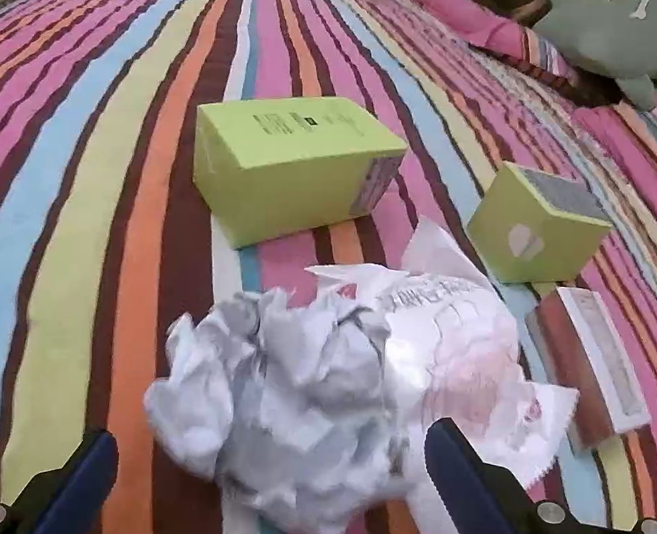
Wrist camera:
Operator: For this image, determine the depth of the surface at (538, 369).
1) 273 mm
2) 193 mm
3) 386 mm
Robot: 2
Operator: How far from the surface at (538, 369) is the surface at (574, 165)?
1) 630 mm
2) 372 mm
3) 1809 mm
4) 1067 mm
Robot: 2
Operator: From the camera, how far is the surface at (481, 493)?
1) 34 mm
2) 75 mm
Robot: 2
